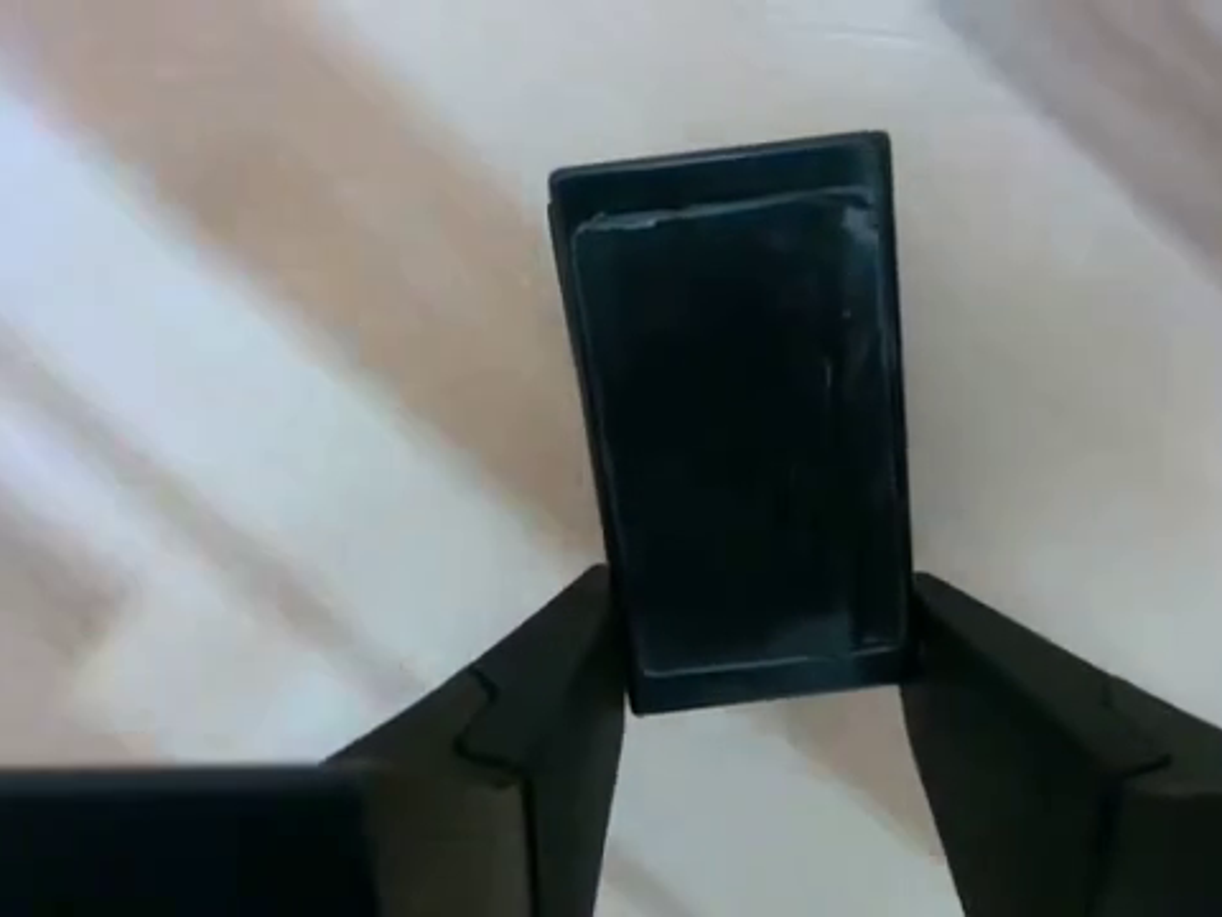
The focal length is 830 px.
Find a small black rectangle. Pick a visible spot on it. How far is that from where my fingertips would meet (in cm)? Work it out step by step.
Where the fingertips would meet: pixel (765, 605), depth ≈ 10.9 cm
Small black rectangle: pixel (726, 243), depth ≈ 7.9 cm
Forward = object depth - fingertip depth = 7.9 - 10.9 = -3.0 cm
Right of the fingertips ≈ -0.7 cm
Down from the fingertips ≈ -4.0 cm
Total distance = √(forward² + right² + down²) = √((-3.0)² + (-0.7)² + (-4.0)²) = 5.0 cm
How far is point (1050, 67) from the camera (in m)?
0.102
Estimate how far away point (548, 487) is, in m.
0.126
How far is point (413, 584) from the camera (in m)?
0.133
